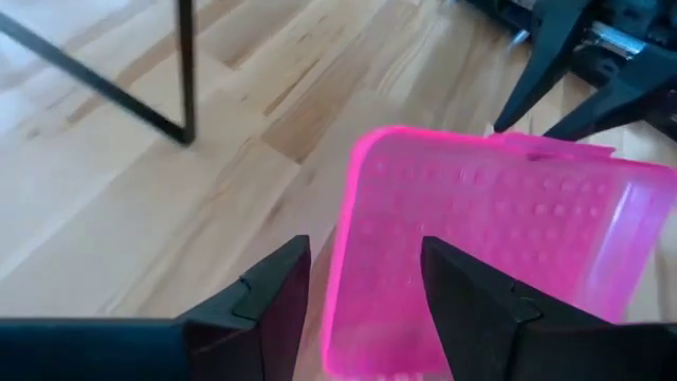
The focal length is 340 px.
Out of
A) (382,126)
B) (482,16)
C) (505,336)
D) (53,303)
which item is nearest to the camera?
(505,336)

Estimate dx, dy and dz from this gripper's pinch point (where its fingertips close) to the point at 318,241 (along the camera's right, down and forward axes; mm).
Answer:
(-25, 14, 127)

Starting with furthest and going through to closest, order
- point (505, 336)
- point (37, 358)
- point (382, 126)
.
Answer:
point (382, 126), point (505, 336), point (37, 358)

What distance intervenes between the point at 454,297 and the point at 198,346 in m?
0.064

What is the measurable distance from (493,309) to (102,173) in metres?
0.230

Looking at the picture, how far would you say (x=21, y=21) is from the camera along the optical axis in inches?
9.21

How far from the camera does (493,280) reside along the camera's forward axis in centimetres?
7.4

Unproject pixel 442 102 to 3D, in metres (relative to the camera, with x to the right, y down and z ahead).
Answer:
(0.103, -0.093, 0.347)

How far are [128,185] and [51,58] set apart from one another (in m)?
0.109

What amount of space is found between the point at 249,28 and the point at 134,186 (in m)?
0.176

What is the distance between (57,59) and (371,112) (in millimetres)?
234

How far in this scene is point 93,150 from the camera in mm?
213

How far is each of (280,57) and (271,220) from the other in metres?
0.154

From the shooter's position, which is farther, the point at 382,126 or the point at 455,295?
the point at 382,126

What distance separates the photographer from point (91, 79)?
23.2cm

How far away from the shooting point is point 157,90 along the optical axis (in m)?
0.246

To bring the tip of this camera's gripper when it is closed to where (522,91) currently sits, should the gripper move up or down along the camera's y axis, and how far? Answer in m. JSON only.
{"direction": "up", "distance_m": 0.082}

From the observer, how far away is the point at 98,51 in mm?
244

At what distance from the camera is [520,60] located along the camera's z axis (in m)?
0.437

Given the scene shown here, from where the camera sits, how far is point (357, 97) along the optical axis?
0.309m

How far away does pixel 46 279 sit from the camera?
0.177 metres

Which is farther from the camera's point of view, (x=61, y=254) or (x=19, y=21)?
(x=19, y=21)

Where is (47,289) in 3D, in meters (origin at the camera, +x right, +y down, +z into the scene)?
(-0.152, 0.049, 0.176)

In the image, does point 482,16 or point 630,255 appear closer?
point 630,255

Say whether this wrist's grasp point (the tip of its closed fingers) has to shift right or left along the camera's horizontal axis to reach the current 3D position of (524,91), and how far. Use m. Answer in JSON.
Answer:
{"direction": "right", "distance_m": 0.103}

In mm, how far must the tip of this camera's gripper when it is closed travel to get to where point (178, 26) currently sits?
134

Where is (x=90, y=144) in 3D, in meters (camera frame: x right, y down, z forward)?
(-0.158, -0.031, 0.214)
